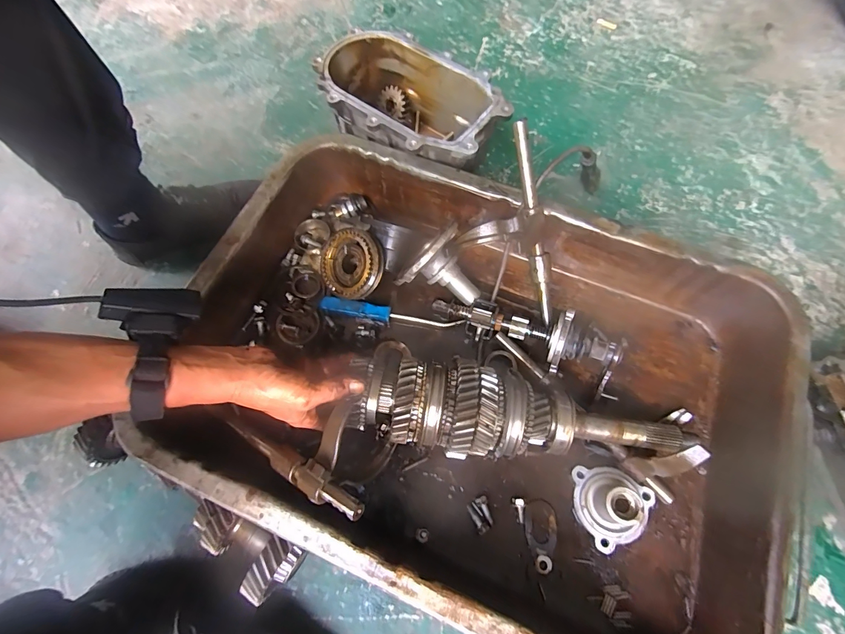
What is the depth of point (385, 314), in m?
0.506
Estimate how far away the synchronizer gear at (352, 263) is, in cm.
51.0
